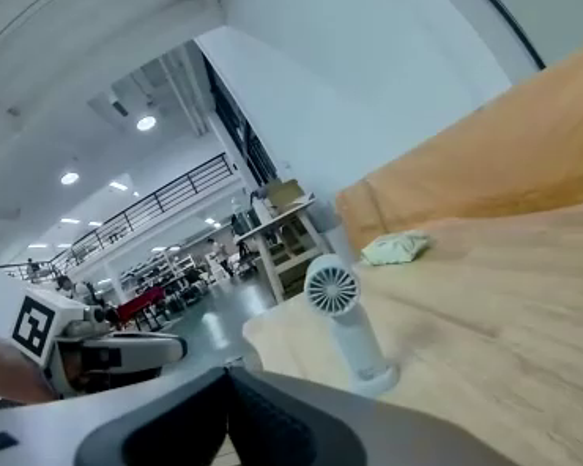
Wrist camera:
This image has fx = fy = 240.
**Compute the depth of point 224,33 in camera coordinates. Round it.**
I'd estimate 1.8 m.

**Compute the depth of point 295,114 in camera coordinates. Round it.**
I'd estimate 1.6 m.

**Compute the depth of point 213,197 in camera coordinates. Round it.**
I'd estimate 5.2 m.

**Compute the depth of point 117,118 in camera coordinates. Round it.**
I'd estimate 4.0 m.

**Compute the depth of point 364,205 in camera coordinates. Round it.**
I'd estimate 1.3 m.

**Compute the depth of point 284,153 in camera coordinates. Round it.**
I'd estimate 2.2 m.

**Which is the closer of the two, point 358,161 or the fan seen at 339,304?**
The fan seen at 339,304 is in front.

**Tell me how far it is between point 284,153 and the fan seen at 339,304. Round it.**
The distance is about 2.2 m.

